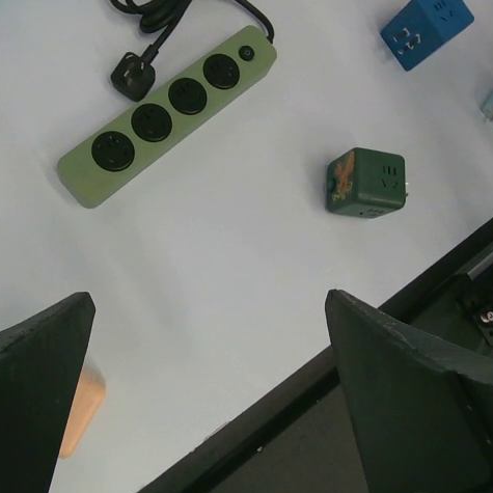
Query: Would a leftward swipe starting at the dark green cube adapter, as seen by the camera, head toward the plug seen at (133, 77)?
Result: yes
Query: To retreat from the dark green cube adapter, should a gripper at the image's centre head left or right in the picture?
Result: left
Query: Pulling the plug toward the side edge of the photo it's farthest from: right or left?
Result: right
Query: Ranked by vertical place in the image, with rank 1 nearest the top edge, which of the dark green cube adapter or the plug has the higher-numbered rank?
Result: the dark green cube adapter
